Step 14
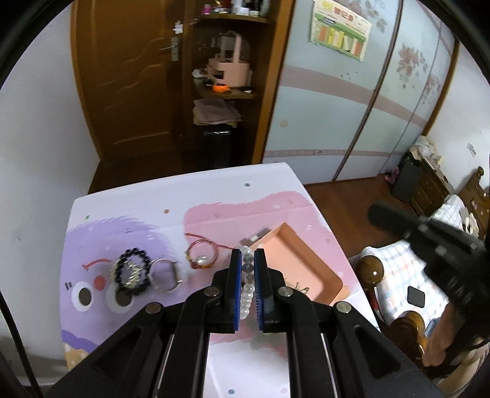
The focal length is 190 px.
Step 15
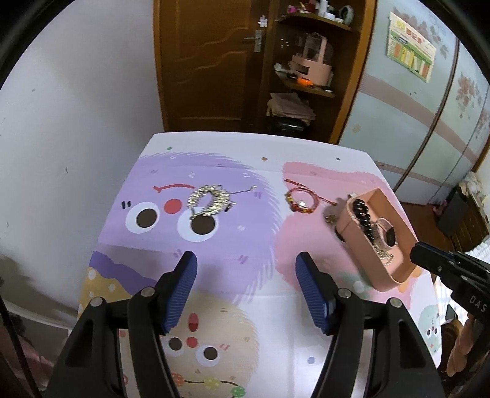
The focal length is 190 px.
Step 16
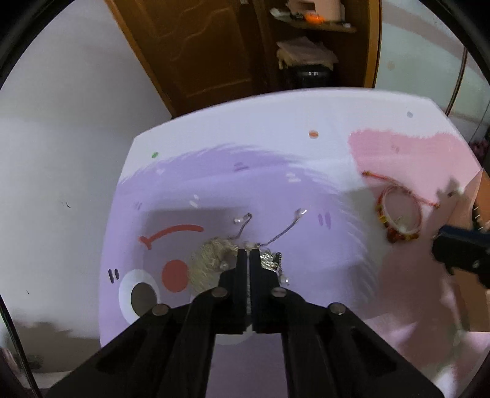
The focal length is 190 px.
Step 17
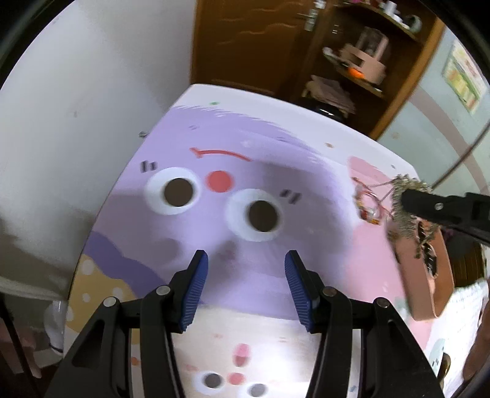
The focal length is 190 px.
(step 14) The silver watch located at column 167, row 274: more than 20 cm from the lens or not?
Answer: Yes.
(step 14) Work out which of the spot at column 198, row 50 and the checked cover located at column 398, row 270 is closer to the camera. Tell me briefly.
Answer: Closer: the checked cover located at column 398, row 270
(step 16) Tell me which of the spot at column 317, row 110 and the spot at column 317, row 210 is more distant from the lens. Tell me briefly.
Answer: I think the spot at column 317, row 110.
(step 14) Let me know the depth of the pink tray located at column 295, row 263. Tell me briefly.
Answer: The camera is 36.6 cm from the pink tray located at column 295, row 263.
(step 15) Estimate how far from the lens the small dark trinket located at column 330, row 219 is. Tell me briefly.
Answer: Maybe 32.1 cm.
